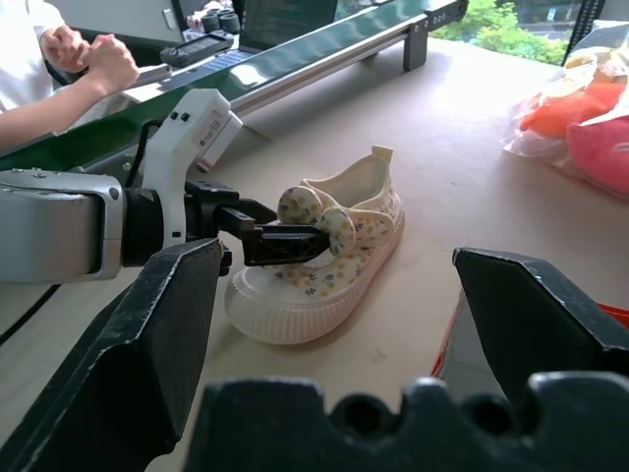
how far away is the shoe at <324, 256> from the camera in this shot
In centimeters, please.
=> 26.9 centimeters
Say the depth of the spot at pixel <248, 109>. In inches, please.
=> 14.9 inches
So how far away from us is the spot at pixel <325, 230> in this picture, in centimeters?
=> 26.4 centimeters
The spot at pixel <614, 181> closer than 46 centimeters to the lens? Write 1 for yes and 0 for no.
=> 1
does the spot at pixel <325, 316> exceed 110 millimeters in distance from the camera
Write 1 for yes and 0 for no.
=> 1
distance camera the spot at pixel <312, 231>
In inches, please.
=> 10.3 inches
